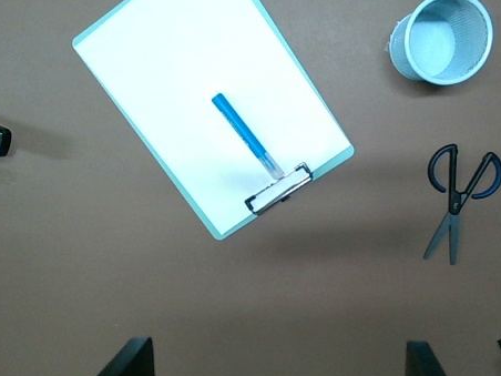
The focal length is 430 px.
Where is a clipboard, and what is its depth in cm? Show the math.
Location: (176, 61)
Opposite edges: (145, 145), (286, 42)
Apparent span = √((286 - 145)² + (145 - 42)²) = 175 px
Actual span ≈ 22.1 cm
Distance from the camera = focal length × actual span / apparent span = 430 × 22.1 / 175 = 54.3 cm
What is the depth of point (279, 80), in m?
0.532
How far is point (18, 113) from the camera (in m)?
0.543
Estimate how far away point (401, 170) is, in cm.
55.8
